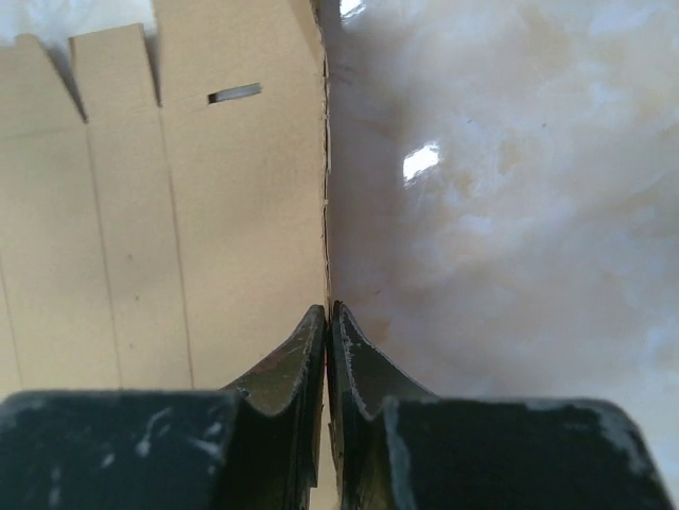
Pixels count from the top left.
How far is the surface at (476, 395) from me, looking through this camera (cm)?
17.5 cm
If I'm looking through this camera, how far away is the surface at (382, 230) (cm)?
17.7 cm
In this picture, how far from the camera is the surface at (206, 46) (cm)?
18.6 cm
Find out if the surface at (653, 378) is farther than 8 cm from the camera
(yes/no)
Yes
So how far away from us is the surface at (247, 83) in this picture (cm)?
18.3 cm
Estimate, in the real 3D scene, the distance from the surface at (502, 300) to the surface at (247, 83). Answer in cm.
14.2 cm
